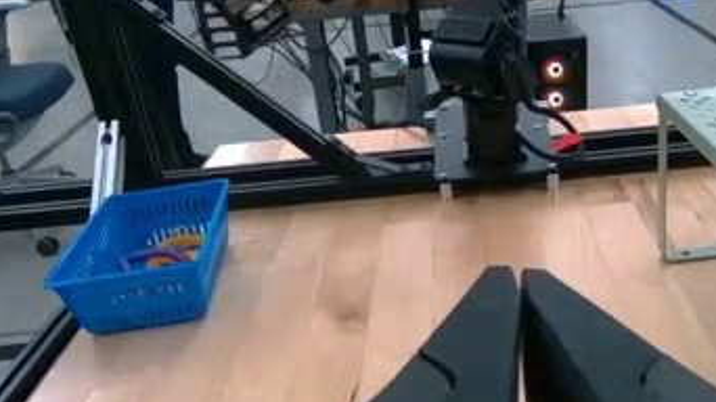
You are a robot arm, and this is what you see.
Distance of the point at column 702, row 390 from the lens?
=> 6.2cm.
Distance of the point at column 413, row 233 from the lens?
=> 62.5cm.
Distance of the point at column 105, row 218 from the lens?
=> 63.9cm.
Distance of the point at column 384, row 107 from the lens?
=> 294.2cm.
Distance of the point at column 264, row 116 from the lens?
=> 68.1cm.
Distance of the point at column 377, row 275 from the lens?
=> 57.4cm.
